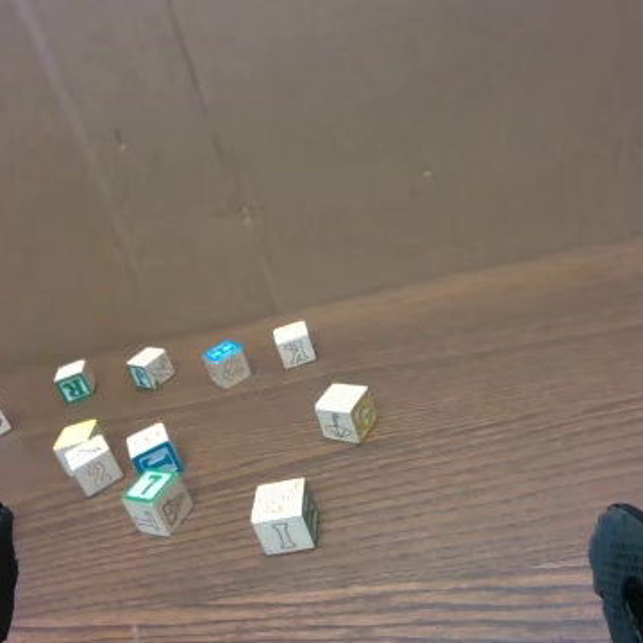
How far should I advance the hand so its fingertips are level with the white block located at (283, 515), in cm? Moving straight along its axis, the tool tip reaches the level of the white block located at (283, 515) after 17.9cm.
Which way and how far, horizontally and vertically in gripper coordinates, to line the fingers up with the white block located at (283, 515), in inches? In the end effector's frame, pointing the fingers straight at the white block located at (283, 515) calls for a shift of 0.8in left and 6.5in down.
